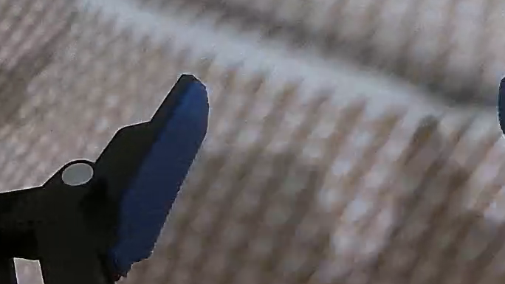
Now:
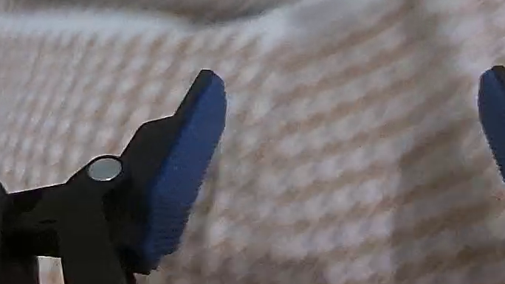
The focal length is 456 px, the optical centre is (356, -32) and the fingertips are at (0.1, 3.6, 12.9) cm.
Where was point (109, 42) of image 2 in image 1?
[318, 99]
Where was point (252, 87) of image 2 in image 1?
[490, 190]
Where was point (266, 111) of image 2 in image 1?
[501, 217]
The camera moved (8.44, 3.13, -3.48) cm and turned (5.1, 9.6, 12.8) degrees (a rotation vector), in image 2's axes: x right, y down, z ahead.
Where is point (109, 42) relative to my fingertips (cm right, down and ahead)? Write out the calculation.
In image 1: (318, 99)
Lens distortion: too large to triangulate
Depth by eye ≈ 18.2 cm
Right of the camera ≈ -11.1 cm
Down from the camera ≈ 3.3 cm
Offset = (right, down, depth) - fingertips = (-11.1, 3.3, 18.2) - (0.1, 3.6, 12.9) = (-11.2, -0.3, 5.3) cm
Between the fingers? no
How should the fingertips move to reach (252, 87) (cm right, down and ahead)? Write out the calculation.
In image 1: (490, 190)
Lens distortion: too large to triangulate
Depth by eye ≈ 16.1 cm
Right of the camera ≈ -3.8 cm
Down from the camera ≈ 4.4 cm
Offset = (right, down, depth) - fingertips = (-3.8, 4.4, 16.1) - (0.1, 3.6, 12.9) = (-3.9, 0.8, 3.2) cm
Between the fingers? no
